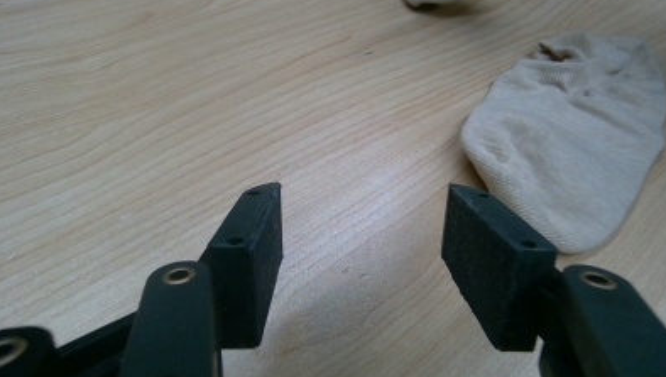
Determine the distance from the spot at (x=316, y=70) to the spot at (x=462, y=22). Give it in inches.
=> 4.7
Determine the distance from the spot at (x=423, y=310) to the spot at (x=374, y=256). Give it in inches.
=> 1.0
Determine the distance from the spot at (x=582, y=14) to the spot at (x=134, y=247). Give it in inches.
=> 13.1
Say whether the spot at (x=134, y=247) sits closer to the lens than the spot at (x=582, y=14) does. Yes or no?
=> yes
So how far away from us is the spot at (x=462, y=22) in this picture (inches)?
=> 10.1
